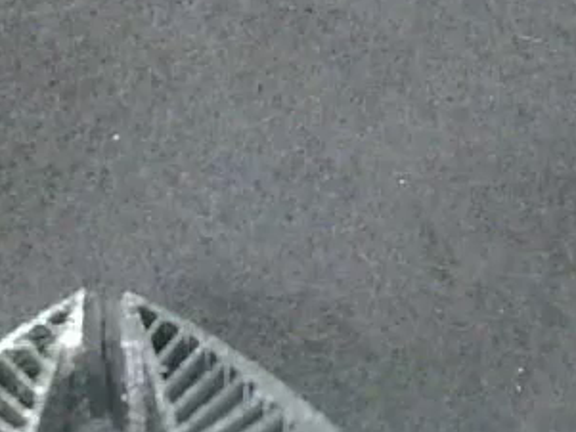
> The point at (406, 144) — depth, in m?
Approximately 0.176m.
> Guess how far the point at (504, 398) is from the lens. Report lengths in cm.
Approximately 17.3cm.
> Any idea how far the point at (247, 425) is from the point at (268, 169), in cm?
Approximately 6.8cm.
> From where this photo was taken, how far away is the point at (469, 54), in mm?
Approximately 184mm.
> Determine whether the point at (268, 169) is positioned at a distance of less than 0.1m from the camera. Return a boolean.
False
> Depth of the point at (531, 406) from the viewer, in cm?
Approximately 17.4cm.
